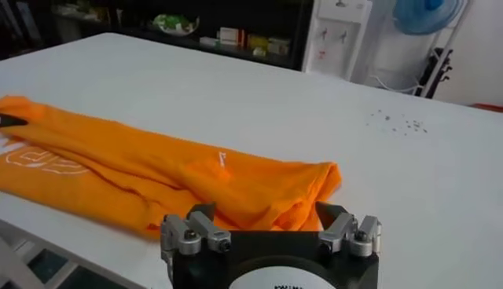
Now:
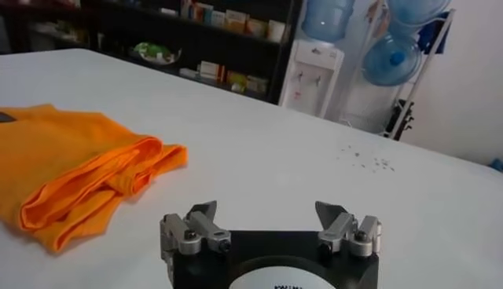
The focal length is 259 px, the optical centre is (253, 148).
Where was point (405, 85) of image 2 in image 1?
[444, 31]
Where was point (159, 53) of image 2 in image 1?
[178, 24]
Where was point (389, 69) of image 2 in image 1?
[424, 15]
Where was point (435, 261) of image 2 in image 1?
[466, 220]
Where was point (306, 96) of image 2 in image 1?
[331, 55]
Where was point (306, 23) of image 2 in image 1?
out of view
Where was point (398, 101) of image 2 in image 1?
[435, 50]
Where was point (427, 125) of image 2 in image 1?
[467, 73]
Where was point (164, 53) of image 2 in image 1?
[183, 24]
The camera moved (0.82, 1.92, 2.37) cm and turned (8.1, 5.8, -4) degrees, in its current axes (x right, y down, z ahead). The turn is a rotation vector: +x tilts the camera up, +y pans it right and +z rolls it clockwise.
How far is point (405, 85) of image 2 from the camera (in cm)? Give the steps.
In image 1: (444, 31)
Lens distortion: small
With the camera's turn undone = (444, 31) rotated by (-8.1, -5.8, 4) degrees = (404, 90)
Disparity in y = 90 - 85 = 5 px, too small to triangulate
Depth by eye ≈ 171.4 cm
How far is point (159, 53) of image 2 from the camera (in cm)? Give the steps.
In image 1: (178, 24)
Lens distortion: small
With the camera's turn undone = (178, 24) rotated by (-8.1, -5.8, 4) degrees = (161, 58)
Disparity in y = 58 - 53 = 5 px, too small to triangulate
Depth by eye ≈ 186.6 cm
